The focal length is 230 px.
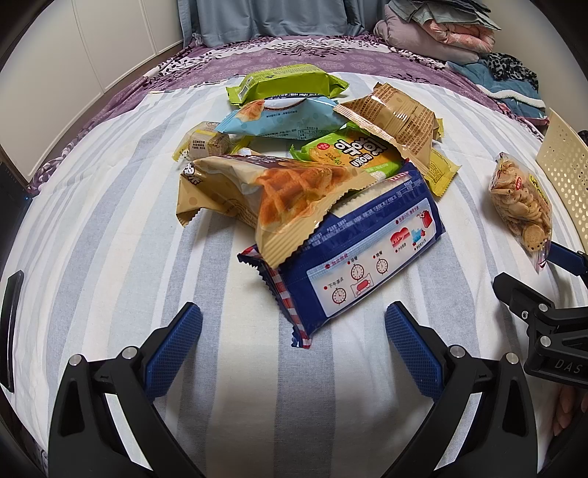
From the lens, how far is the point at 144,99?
0.496 m

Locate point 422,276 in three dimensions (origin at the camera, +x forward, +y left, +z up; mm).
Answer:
(113, -74, -20)

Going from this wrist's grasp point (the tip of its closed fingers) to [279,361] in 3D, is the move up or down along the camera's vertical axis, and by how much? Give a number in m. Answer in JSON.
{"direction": "down", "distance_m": 0.022}

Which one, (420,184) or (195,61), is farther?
(195,61)

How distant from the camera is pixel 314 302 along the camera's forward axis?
9.4 cm

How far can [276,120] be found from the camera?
0.165m

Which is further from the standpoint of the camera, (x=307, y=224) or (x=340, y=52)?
(x=340, y=52)

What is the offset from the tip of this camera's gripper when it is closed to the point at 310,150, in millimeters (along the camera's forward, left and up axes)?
(14, -13, 96)

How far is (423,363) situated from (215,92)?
0.431 m

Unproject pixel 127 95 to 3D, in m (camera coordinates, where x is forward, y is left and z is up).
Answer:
(0.569, 0.646, 0.571)

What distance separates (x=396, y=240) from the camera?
0.105 m

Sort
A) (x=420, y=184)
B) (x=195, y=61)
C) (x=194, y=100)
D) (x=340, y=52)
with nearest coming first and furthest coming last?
(x=420, y=184) < (x=194, y=100) < (x=340, y=52) < (x=195, y=61)

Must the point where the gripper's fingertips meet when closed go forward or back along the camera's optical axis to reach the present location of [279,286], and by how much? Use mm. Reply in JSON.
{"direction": "back", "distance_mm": 33}

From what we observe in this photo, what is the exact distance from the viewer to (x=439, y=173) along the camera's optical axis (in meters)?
0.149

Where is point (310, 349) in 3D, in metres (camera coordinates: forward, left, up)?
(0.097, -0.009, -0.051)

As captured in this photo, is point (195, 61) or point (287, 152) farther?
point (195, 61)

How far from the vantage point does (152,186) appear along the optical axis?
0.171 metres

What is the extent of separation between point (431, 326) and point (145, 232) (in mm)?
194

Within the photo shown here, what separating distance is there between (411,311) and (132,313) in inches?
6.38

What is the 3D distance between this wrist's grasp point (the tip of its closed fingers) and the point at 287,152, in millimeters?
119

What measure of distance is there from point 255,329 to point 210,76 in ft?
2.527

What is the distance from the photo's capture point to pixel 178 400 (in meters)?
0.081

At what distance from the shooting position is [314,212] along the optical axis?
0.091 meters

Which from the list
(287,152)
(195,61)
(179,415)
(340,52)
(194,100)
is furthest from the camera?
(195,61)

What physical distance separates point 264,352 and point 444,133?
0.281m

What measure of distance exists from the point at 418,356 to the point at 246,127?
0.191m

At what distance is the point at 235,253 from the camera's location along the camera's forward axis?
12.8cm
